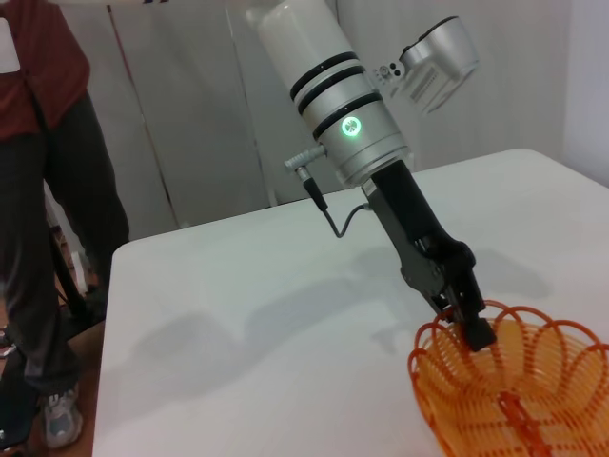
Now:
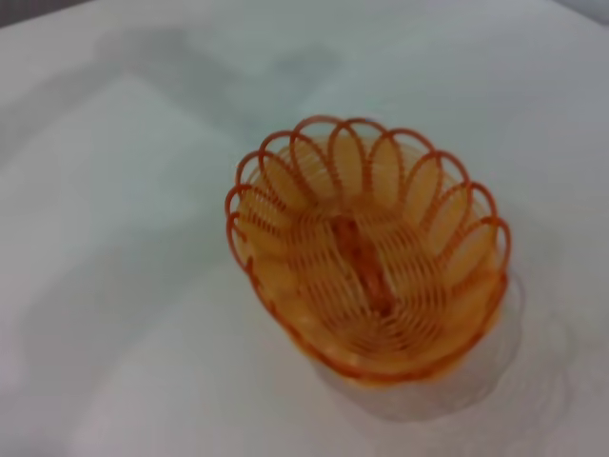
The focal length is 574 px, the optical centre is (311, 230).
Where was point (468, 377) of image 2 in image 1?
out of view
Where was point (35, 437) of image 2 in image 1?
out of view
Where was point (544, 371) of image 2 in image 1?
out of view
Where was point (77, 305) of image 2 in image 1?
out of view
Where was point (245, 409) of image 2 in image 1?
out of view
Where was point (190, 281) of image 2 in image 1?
out of view
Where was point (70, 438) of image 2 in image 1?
out of view
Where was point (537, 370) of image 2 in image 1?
out of view
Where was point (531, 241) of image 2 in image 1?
out of view
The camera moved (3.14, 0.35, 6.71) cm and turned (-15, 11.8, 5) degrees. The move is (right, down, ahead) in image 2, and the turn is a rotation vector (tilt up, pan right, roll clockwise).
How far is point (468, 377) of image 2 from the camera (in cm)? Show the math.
Match in image 1: out of view, so can't triangulate
Depth by eye ~ 30.0 cm
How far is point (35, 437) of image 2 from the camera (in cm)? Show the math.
Match in image 1: out of view, so can't triangulate
Depth by eye ~ 29.5 cm
